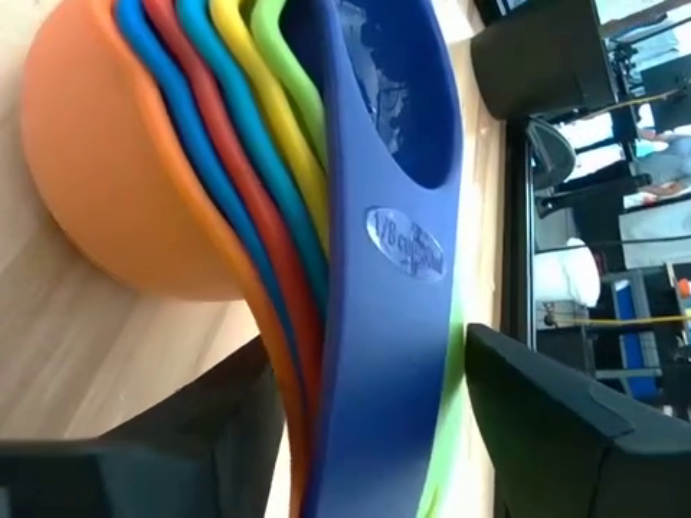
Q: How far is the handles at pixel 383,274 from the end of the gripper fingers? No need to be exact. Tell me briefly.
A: From the fingertips, the distance to the handles at pixel 383,274 comes to 4cm.
